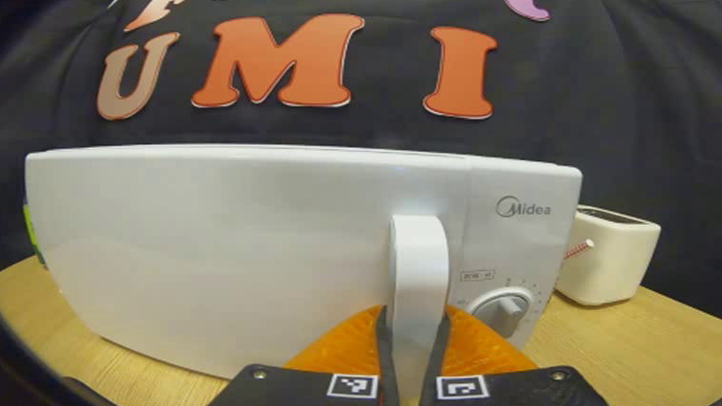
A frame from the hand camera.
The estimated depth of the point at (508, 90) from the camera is 497 millimeters.
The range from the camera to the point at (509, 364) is 76 millimeters.
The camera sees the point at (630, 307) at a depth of 251 millimeters.
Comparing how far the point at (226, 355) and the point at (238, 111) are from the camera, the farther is the point at (238, 111).
